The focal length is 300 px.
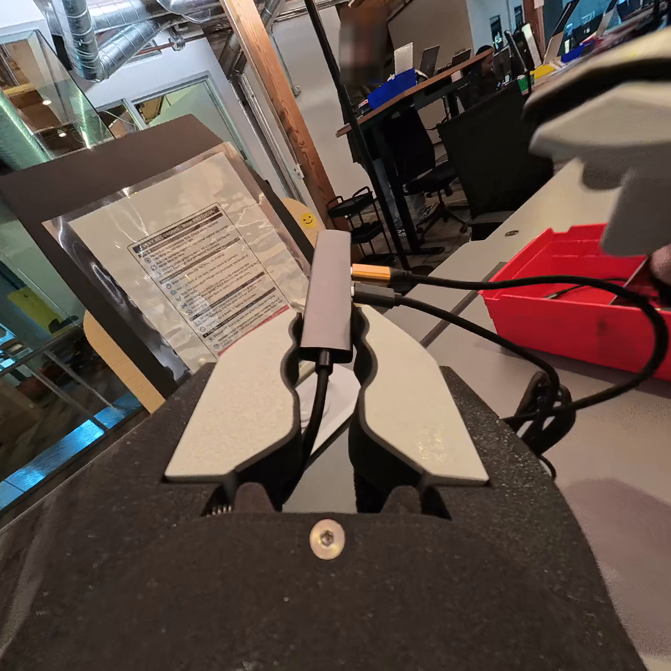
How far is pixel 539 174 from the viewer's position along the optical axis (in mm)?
1339

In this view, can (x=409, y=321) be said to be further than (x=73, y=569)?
Yes

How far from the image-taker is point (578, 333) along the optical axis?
0.375m

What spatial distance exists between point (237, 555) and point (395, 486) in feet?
0.119

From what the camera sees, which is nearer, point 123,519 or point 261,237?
point 123,519

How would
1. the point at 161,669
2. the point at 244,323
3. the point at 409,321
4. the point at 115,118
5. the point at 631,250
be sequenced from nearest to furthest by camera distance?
the point at 161,669
the point at 631,250
the point at 244,323
the point at 409,321
the point at 115,118

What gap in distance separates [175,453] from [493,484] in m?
0.069

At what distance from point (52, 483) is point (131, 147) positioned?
3.090m

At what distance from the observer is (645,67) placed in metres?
0.102

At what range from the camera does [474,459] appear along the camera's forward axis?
0.067m

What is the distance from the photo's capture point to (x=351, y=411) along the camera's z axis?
503 millimetres

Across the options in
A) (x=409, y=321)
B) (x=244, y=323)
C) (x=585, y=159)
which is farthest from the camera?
(x=409, y=321)

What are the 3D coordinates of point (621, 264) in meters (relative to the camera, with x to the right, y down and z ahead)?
(0.441, -0.110, 0.462)

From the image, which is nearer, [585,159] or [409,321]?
[585,159]

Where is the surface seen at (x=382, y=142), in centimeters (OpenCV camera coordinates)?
(36.8, -151.6, 230.0)

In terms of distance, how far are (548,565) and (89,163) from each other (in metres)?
0.575

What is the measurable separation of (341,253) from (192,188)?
1.066 ft

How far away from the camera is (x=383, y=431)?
0.073m

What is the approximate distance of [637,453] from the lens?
0.299 meters

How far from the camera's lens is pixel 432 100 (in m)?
2.145

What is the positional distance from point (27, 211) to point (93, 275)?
13.3 cm

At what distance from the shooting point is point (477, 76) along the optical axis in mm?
2385

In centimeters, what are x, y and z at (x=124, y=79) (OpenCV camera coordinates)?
(-210.4, -255.0, 287.7)
